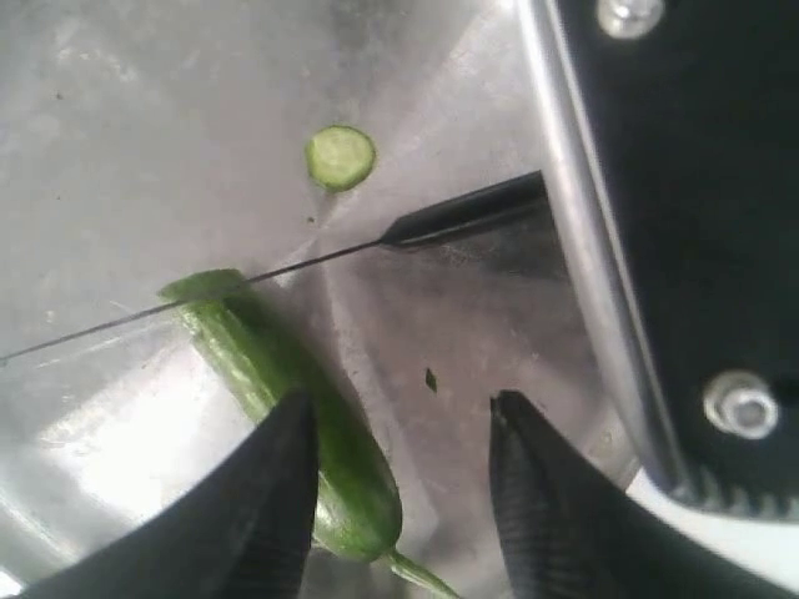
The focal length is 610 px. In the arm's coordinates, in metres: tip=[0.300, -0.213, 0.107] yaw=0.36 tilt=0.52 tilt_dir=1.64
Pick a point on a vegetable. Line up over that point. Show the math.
Vegetable: at (297, 365)
Where the gripper would land: (359, 403)
Offset right in the image ≈ -0.021 m
Offset up in the image ≈ 0.013 m
Image right, in the arm's axes = (cos(yaw), sin(yaw)) = (cos(0.36), sin(0.36)) = (0.936, 0.352)
Image up, in the arm's axes = (-sin(yaw), cos(yaw)) = (-0.352, 0.936)
Move = offset right × image right + offset up × image up = -0.021 × (0.936, 0.352) + 0.013 × (-0.352, 0.936) = (-0.024, 0.005) m
Goal = tip + move = (0.300, -0.213) + (-0.024, 0.005) = (0.276, -0.208) m
Length of the move = √((-0.024)² + 0.005²) = 0.025 m
Lined up before the move (within 0.02 m)? 0.025 ≥ 0.02, so no
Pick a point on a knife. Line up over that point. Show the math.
Knife: at (465, 215)
Where the gripper would land: (359, 403)
Offset right in the image ≈ 0.035 m
Offset up in the image ≈ 0.064 m
Image right, in the arm's axes = (cos(yaw), sin(yaw)) = (cos(0.36), sin(0.36)) = (0.936, 0.352)
Image up, in the arm's axes = (-sin(yaw), cos(yaw)) = (-0.352, 0.936)
Move = offset right × image right + offset up × image up = 0.035 × (0.936, 0.352) + 0.064 × (-0.352, 0.936) = (0.010, 0.072) m
Goal = tip + move = (0.300, -0.213) + (0.010, 0.072) = (0.310, -0.141) m
Length of the move = √(0.010² + 0.072²) = 0.073 m
Lined up before the move (within 0.02 m)? 0.073 ≥ 0.02, so no
